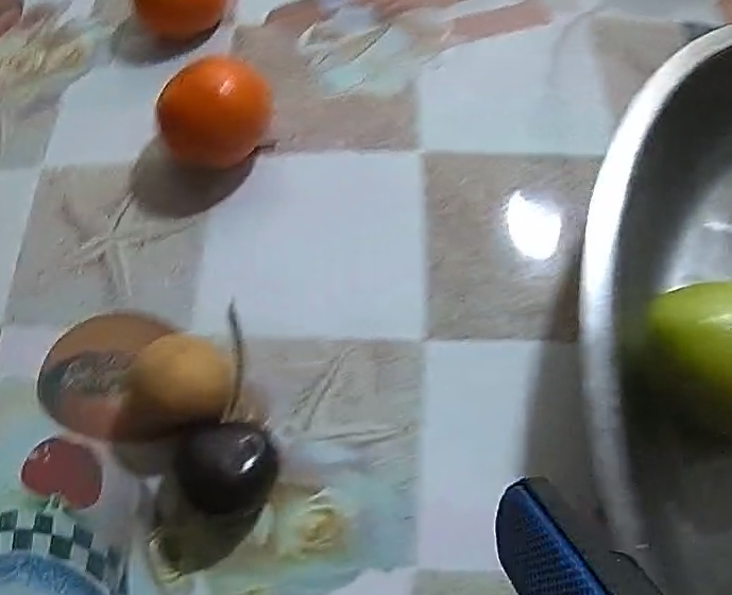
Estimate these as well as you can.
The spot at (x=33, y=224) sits 20.2cm from the camera.
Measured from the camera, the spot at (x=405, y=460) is 16.8cm away.
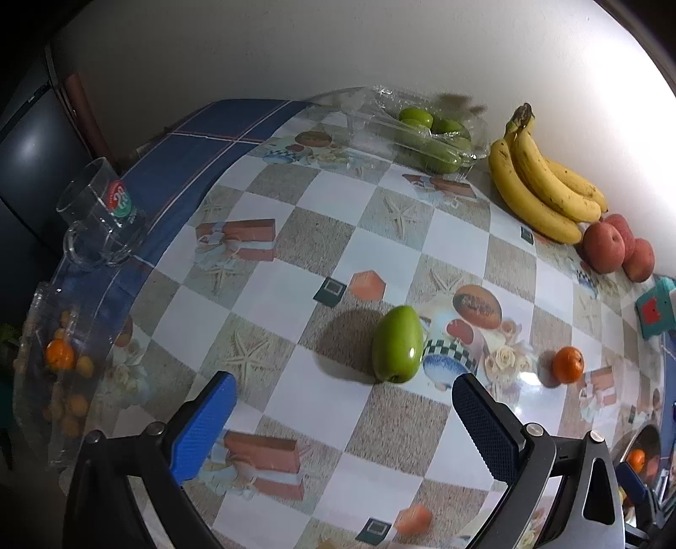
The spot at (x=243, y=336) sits 20.2cm from the camera.
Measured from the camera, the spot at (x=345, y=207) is 25.3cm away.
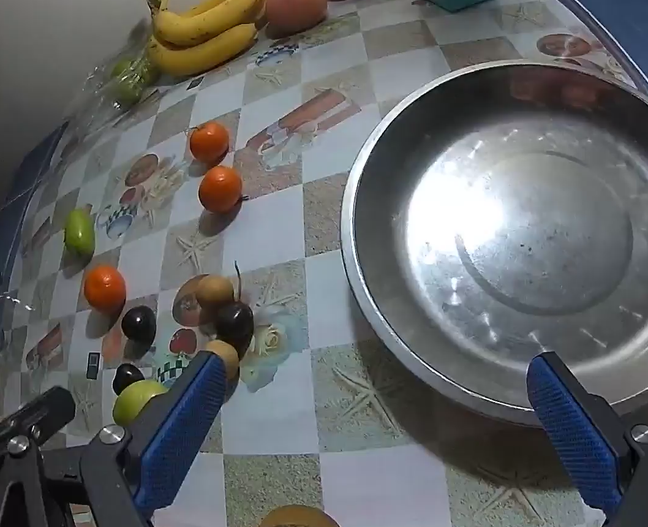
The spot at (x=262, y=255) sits 26.2cm from the camera.
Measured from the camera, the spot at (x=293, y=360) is 22.1cm away.
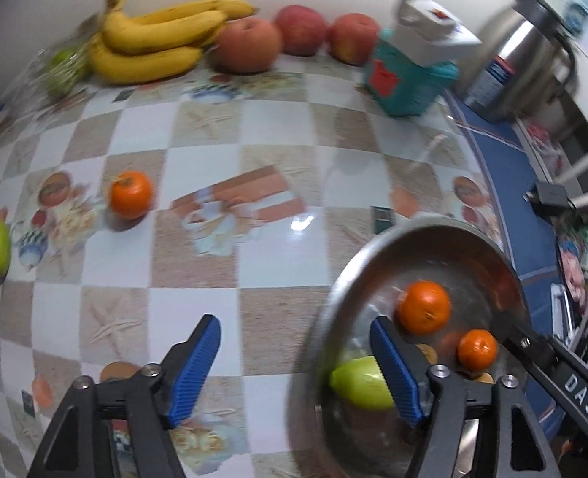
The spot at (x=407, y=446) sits 14.9cm from the camera.
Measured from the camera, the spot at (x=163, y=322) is 15.9cm away.
